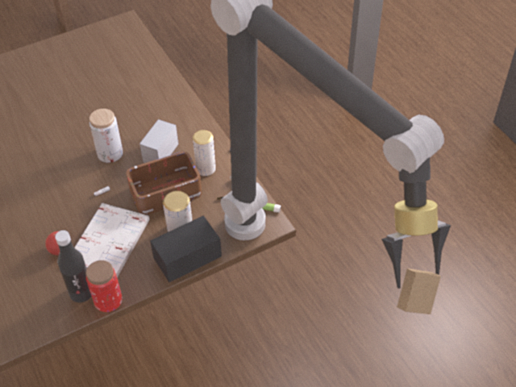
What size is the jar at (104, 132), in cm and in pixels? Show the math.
Actual span ≈ 15.6 cm
Endpoints: (99, 109), (112, 161)
Span in the image = √((112 − 99)² + (161 − 109)²) = 54 px
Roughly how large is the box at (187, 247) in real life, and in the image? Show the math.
Actual span ≈ 16.4 cm
Endpoints: (156, 263), (216, 233)
Span in the image = √((216 − 156)² + (263 − 233)²) = 67 px
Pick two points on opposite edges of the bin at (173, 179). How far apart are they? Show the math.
Actual span ≈ 18.8 cm
Endpoints: (131, 194), (197, 171)
Span in the image = √((197 − 131)² + (194 − 171)²) = 70 px
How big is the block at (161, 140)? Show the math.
Actual span ≈ 13.1 cm
Endpoints: (145, 162), (173, 125)
Span in the image = √((173 − 145)² + (162 − 125)²) = 46 px
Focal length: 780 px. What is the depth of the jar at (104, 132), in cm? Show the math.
Depth = focal length × actual span / span in the image = 780 × 15.6 / 54 = 225.3 cm
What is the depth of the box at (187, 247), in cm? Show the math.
Depth = focal length × actual span / span in the image = 780 × 16.4 / 67 = 190.9 cm
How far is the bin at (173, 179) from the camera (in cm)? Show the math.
Depth = focal length × actual span / span in the image = 780 × 18.8 / 70 = 209.5 cm
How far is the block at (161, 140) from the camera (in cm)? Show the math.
Depth = focal length × actual span / span in the image = 780 × 13.1 / 46 = 222.1 cm
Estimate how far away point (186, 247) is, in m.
1.92
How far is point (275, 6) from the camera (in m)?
3.89
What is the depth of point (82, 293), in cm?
188.7
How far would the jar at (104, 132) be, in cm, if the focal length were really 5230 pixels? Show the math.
Depth = focal length × actual span / span in the image = 5230 × 15.6 / 54 = 1510.9 cm
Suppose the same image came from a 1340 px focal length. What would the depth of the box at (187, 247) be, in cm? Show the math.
Depth = focal length × actual span / span in the image = 1340 × 16.4 / 67 = 328.0 cm
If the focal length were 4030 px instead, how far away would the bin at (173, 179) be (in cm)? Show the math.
Depth = focal length × actual span / span in the image = 4030 × 18.8 / 70 = 1082.3 cm
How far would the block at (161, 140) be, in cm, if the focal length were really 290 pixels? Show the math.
Depth = focal length × actual span / span in the image = 290 × 13.1 / 46 = 82.6 cm
